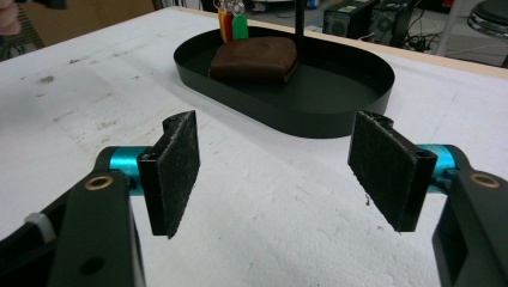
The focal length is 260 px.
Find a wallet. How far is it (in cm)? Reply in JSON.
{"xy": [254, 59], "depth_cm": 32.5}
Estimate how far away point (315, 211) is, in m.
0.188
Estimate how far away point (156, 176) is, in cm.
7.5
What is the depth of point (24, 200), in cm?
22.4
